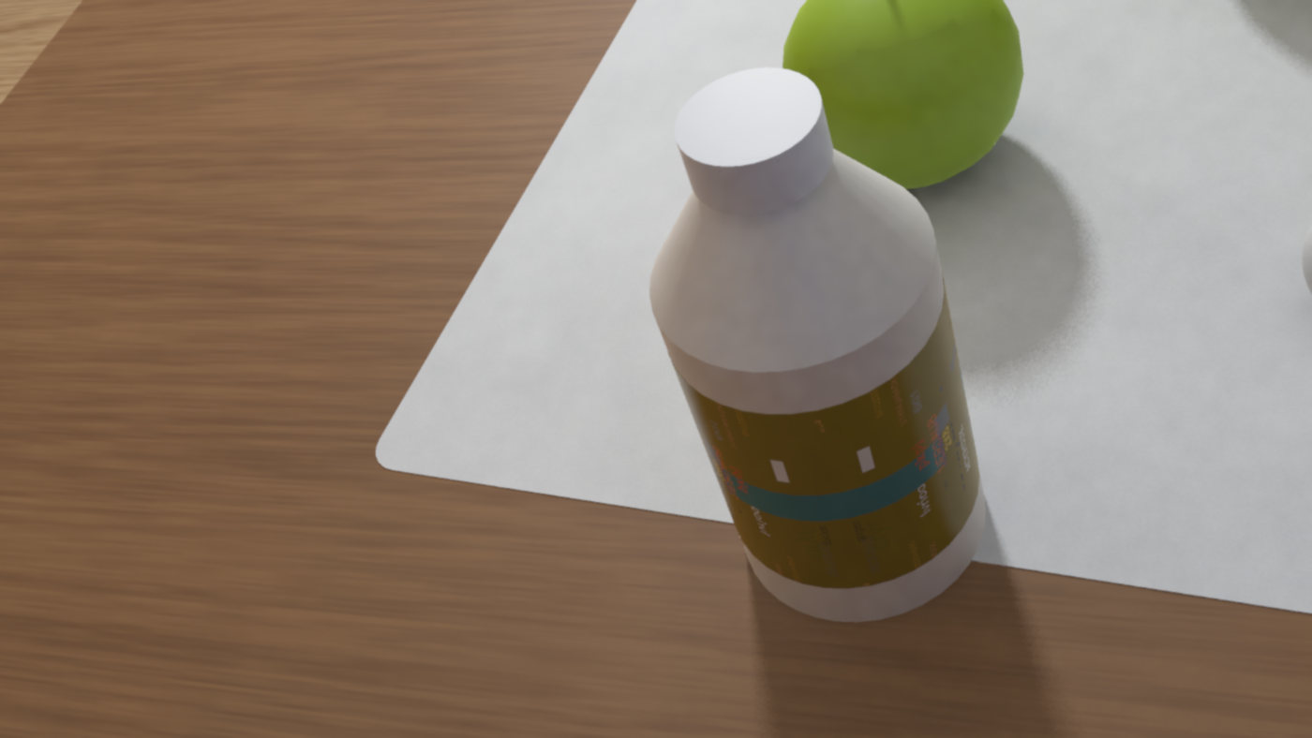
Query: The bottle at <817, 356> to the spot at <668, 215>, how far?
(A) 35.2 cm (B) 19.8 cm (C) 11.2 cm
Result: B
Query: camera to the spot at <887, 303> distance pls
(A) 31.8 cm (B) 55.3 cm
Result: A
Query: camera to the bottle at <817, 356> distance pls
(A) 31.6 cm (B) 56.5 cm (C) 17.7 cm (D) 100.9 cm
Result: A
